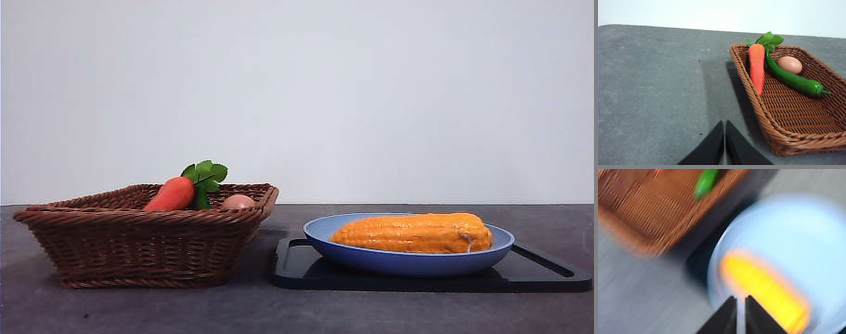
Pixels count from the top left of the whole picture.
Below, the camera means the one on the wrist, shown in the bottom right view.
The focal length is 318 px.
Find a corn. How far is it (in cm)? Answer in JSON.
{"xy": [766, 292], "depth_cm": 36.3}
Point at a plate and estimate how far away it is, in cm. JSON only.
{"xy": [833, 244], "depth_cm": 43.4}
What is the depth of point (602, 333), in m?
0.411
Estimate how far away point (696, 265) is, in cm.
44.8
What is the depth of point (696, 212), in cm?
43.0
